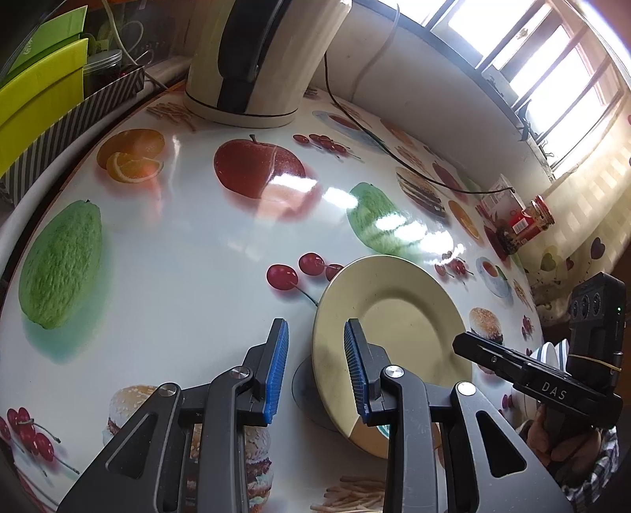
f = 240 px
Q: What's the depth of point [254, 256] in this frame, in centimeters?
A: Roughly 15.3 cm.
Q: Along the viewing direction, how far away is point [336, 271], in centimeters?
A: Roughly 17.5 cm.
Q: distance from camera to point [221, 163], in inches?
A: Roughly 7.0 in.
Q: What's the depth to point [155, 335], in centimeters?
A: Roughly 10.5 cm.
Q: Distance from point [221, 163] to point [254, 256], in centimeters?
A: Roughly 9.1 cm.
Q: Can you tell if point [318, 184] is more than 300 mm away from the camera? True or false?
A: False.
